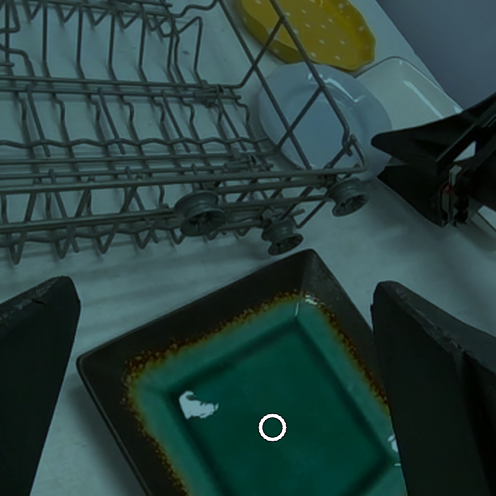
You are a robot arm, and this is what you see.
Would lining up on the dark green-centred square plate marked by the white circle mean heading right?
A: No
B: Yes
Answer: B
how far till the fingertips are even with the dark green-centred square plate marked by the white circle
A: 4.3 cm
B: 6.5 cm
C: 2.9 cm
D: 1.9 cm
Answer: A
